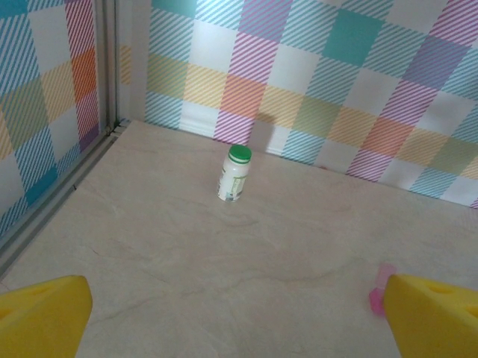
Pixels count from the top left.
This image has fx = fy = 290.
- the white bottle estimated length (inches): 4.4
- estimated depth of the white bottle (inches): 20.3
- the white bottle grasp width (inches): 1.7
